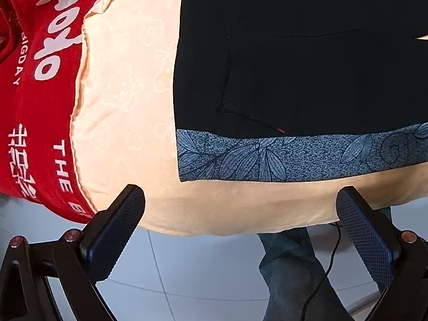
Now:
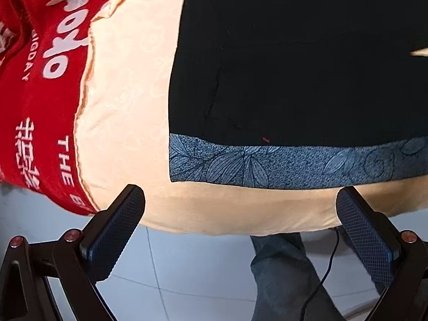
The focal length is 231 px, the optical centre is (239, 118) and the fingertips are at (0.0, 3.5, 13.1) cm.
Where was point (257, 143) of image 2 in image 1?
[272, 135]
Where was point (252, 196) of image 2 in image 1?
[267, 190]
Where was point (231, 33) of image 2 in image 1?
[237, 21]
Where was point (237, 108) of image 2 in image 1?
[249, 99]
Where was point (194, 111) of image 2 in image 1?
[203, 104]
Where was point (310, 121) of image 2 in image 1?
[325, 109]
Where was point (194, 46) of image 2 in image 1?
[198, 37]
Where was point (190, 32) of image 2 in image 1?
[192, 22]
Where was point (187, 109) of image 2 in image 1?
[195, 103]
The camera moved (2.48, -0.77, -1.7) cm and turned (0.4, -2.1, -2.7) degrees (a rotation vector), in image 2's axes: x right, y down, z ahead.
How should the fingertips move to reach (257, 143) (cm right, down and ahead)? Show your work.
Same point in image 1: (272, 135)
Lens distortion: small
Corrected for the turn = (272, 135) rotated by (-0.4, 2.1, 2.7) degrees = (280, 138)
Parallax in x = 280 − 257 = 23 px
Pixels from centre = 280 − 239 = 41 px
Depth = (focal length × move right − pixels from centre × move ahead) / parallax = (231 × 2.48 − 41 × (-1.7)) / 23 = (572.88 − (-69.7)) / 23 = 642.58 / 23 = 27.9 cm
Right of the camera = (x − centre x) × depth / focal length = (257 − 239) × 27.9 / 231 = 2.2 cm
Down from the camera = (y − centre y) × depth / focal length = (143 − 118) × 27.9 / 231 = 3.0 cm
Offset = (right, down, depth) − fingertips = (2.2, 3.0, 27.9) − (0.0, 3.5, 13.1) = (2.2, -0.5, 14.8) cm
Is that point where the fingertips would close? no
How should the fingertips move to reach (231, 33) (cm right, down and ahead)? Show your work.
Same point in image 1: (237, 21)
Lens distortion: small
Corrected for the turn = (237, 21) rotated by (-0.4, 2.1, 2.7) degrees = (250, 23)
Parallax in x = 250 − 231 = 19 px
Pixels from centre = 250 − 239 = 11 px
Depth = (focal length × move right − pixels from centre × move ahead) / parallax = (231 × 2.48 − 11 × (-1.7)) / 19 = (572.88 − (-18.7)) / 19 = 591.58 / 19 = 31.1 cm
Right of the camera ≈ -1.0 cm
Down from the camera ≈ -12.1 cm
Offset = (right, down, depth) − fingertips = (-1.0, -12.1, 31.1) − (0.0, 3.5, 13.1) = (-1.0, -15.6, 18.0) cm
Is that point where the fingertips would close? no
